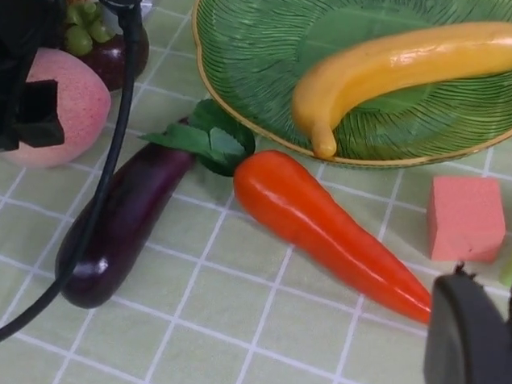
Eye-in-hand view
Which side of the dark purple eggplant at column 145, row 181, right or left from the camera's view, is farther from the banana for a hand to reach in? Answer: left
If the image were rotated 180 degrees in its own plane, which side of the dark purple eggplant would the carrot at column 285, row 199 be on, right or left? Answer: left
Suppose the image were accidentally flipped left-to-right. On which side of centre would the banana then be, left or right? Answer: left
